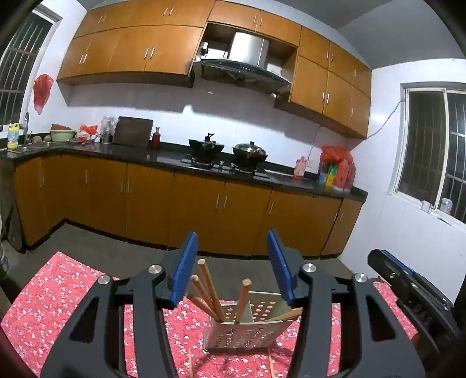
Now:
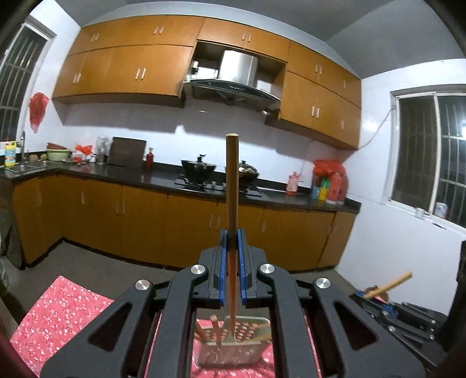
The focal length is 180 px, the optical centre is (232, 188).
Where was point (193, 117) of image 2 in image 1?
[202, 97]
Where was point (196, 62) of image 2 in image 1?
[205, 44]
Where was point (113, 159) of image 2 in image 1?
[118, 138]
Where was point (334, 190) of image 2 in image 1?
[341, 177]
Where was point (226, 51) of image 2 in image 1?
[236, 33]
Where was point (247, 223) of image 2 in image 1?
[255, 204]
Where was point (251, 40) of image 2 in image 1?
[262, 23]
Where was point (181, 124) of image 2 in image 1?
[189, 104]
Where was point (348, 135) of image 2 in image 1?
[357, 123]
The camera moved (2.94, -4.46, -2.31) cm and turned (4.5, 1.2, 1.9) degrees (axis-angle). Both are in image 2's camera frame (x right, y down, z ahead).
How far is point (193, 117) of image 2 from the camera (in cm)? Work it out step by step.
Same point in image 1: (202, 97)
Lens distortion: too large to triangulate
Estimated depth ≈ 172.2 cm
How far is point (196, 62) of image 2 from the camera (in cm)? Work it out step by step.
Same point in image 1: (205, 44)
Lens distortion: too large to triangulate
Estimated depth ≈ 149.3 cm
